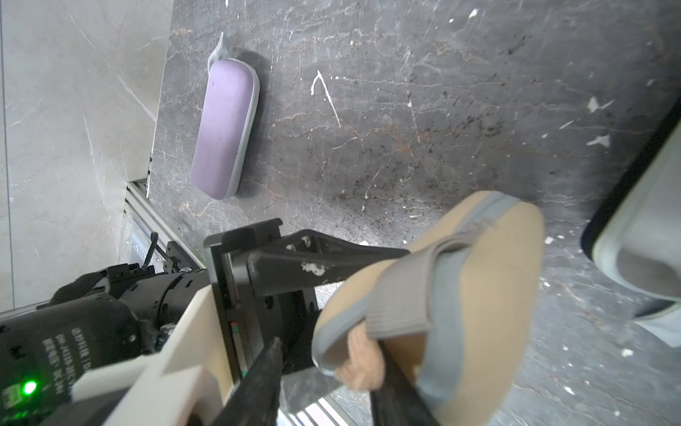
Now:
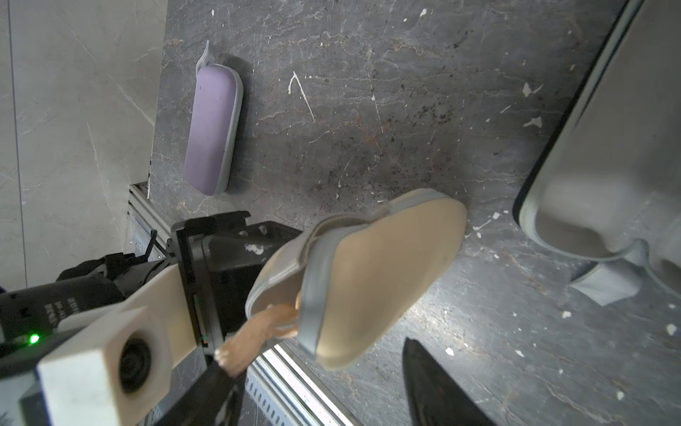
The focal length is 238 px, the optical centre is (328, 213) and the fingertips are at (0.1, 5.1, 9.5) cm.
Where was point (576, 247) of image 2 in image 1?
[650, 284]
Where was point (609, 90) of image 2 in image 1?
out of view
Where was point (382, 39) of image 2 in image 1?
[423, 41]
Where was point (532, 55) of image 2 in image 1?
[602, 67]
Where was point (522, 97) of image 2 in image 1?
[587, 112]
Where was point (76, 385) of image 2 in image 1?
out of view
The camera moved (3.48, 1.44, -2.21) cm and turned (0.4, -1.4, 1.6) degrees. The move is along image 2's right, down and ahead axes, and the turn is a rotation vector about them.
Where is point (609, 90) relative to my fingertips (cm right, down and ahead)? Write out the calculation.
Same point in image 1: out of view, so can't triangulate
Estimated depth ≈ 16.6 cm
Right of the camera ≈ 19.6 cm
Down from the camera ≈ -8.0 cm
Offset = (right, down, depth) - fingertips = (19.6, -8.0, 16.6) - (0.1, 5.1, 9.5) = (19.5, -13.1, 7.1) cm
Between the fingers? no
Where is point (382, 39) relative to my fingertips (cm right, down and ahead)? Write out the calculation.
Same point in image 1: (423, 41)
Lens distortion: small
With the camera's turn undone = (423, 41) rotated by (-0.4, 1.4, -1.6) degrees = (424, 39)
Parallax in x = 424 - 382 = 42 px
Pixels from centre = 424 - 328 = 96 px
Depth = (focal length × move right - pixels from centre × move ahead) / parallax = (238 × 3.48 - 96 × (-2.21)) / 42 = (828.24 - (-212.16)) / 42 = 1040.4 / 42 = 24.8 cm
Right of the camera ≈ 5.7 cm
Down from the camera ≈ -16.9 cm
Offset = (right, down, depth) - fingertips = (5.7, -16.9, 24.8) - (0.1, 5.1, 9.5) = (5.6, -22.0, 15.3) cm
Between the fingers? no
